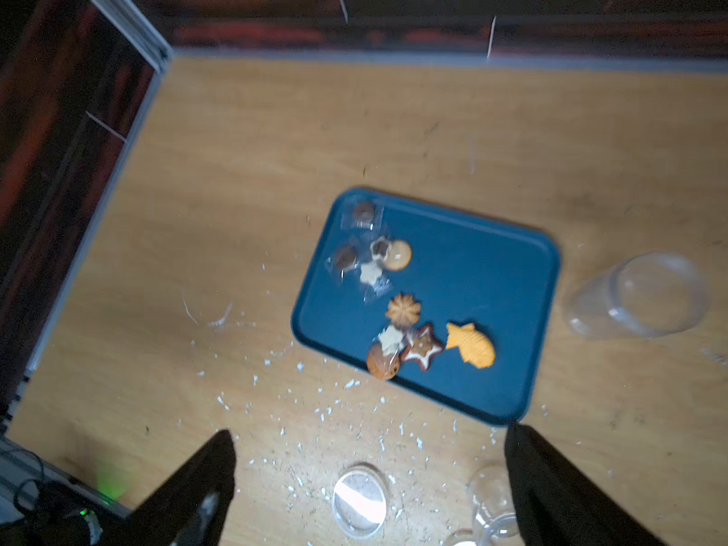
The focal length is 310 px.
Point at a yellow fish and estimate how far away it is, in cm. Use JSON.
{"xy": [476, 347], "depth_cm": 35.2}
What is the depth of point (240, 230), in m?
0.488
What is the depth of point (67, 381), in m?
0.489
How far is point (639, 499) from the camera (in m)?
0.303
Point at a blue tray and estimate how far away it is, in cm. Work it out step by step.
Position in the image: (482, 274)
Endpoints: (310, 264), (543, 337)
Size in pixels = √((543 − 310)² + (337 − 264)²) = 244 px
True size ≈ 30.8 cm
Depth = focal length × true size ÷ size in pixels = 310 × 30.8 ÷ 244 = 39.1 cm
